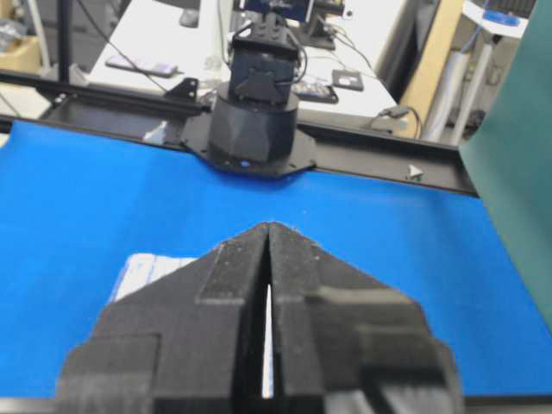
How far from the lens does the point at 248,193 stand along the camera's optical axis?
731 mm

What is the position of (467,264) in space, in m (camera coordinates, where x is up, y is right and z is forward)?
(-0.058, 0.230, 0.662)

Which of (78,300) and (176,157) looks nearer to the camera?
(78,300)

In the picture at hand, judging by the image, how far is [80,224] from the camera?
62.2 centimetres

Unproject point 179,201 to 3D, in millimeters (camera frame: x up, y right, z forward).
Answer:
(17, -114, 691)

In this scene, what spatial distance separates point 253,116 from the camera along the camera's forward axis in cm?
73.1

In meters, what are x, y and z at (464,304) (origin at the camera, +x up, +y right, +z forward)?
(-0.096, 0.204, 0.595)

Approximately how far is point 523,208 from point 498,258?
79 millimetres

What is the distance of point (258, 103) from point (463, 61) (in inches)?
79.99

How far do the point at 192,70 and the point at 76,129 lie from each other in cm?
37.3

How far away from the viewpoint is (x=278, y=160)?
78.5 cm

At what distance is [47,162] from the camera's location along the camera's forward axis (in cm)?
72.7

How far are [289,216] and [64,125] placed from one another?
1.226ft

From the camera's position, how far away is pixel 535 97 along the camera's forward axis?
61.5 centimetres

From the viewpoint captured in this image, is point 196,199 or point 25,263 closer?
point 25,263

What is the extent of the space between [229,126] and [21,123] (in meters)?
0.312

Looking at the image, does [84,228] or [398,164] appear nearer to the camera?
[84,228]

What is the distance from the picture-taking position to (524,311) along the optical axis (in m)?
0.599

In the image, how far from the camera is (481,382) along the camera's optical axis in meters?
0.502

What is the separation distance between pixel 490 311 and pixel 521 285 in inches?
2.98

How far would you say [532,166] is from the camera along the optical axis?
0.616 meters

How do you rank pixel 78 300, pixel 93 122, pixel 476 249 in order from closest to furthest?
pixel 78 300 < pixel 476 249 < pixel 93 122

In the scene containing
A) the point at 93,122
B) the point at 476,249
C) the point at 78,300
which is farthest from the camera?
the point at 93,122
